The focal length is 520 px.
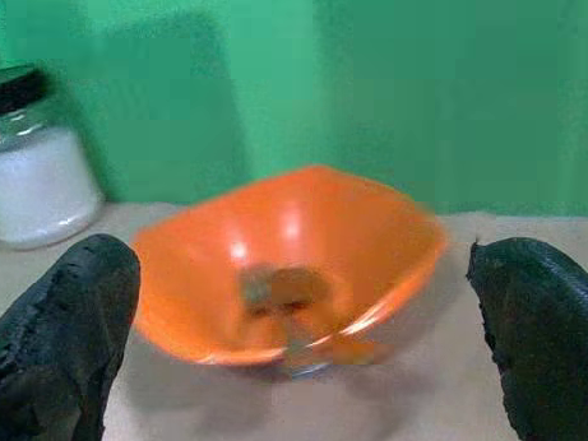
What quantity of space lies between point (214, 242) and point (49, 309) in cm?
29.5

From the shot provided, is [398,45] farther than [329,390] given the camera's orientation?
Yes

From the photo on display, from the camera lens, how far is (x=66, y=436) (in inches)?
2.69

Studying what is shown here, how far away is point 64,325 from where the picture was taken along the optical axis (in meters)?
0.07

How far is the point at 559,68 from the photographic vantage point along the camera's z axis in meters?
0.32

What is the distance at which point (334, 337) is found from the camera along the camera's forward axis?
242 mm

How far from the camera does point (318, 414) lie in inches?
10.49

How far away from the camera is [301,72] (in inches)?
15.11

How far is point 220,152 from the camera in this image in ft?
1.48

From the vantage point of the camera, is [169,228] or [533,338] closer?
[533,338]

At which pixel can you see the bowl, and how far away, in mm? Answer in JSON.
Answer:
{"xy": [292, 260], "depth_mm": 364}

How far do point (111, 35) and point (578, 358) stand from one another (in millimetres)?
446

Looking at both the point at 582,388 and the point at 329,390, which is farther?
the point at 329,390

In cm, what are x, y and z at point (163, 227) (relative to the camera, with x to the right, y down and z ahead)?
(-8.9, 0.5, 35.1)

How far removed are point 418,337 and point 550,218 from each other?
0.476 ft

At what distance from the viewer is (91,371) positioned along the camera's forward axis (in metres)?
0.08

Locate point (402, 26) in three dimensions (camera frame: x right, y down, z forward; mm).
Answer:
(71, -128, 340)

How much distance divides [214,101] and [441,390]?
0.928 feet
